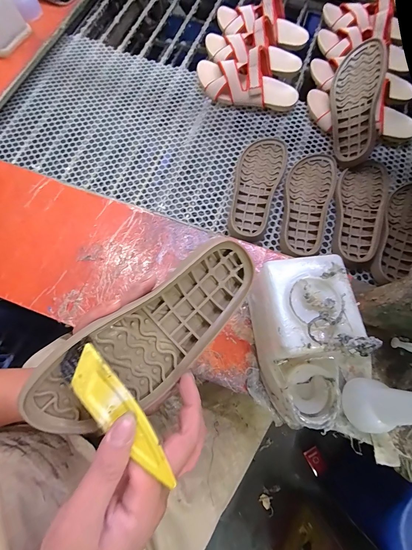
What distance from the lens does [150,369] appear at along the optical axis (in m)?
0.260

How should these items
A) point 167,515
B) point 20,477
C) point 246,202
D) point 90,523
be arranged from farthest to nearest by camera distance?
1. point 246,202
2. point 167,515
3. point 20,477
4. point 90,523

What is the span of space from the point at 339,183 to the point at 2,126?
0.748 m

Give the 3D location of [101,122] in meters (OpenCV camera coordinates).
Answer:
(-0.245, -0.356, 0.613)

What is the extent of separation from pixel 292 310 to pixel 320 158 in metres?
0.422

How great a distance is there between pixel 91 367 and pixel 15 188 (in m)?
0.447

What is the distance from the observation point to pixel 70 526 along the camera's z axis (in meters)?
0.165

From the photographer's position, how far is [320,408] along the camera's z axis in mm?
354

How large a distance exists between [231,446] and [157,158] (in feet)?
1.887

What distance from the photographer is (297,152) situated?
58.4 cm

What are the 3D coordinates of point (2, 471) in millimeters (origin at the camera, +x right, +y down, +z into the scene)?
(-200, 192, 256)

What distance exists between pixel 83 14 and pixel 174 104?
0.397 metres

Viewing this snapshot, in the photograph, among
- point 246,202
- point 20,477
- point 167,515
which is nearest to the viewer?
point 20,477

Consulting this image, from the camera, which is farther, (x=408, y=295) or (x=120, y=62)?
(x=120, y=62)

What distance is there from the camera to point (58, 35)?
64.2cm

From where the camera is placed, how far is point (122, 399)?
21.3cm

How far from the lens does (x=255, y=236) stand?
1.640 ft

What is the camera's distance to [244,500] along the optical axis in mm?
964

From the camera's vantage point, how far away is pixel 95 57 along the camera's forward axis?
66.6 cm

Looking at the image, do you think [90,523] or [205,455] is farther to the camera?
[205,455]

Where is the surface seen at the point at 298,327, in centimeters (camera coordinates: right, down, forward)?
(10.5, 5.9, 29.8)

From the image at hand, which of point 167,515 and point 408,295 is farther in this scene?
point 167,515

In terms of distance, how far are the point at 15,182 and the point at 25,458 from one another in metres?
0.460
